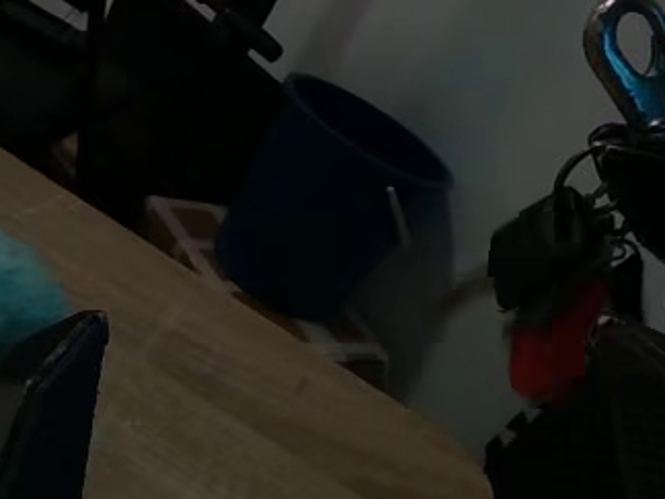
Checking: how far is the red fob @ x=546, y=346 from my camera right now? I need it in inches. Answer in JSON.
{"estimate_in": 10.5}
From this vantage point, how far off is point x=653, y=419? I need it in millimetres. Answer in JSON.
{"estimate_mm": 92}
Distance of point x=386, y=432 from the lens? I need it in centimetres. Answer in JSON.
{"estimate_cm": 39.8}
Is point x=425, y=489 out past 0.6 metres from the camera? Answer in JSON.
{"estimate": false}
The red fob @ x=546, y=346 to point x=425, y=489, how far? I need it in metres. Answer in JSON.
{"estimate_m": 0.136}
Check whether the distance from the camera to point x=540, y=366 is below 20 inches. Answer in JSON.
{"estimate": true}
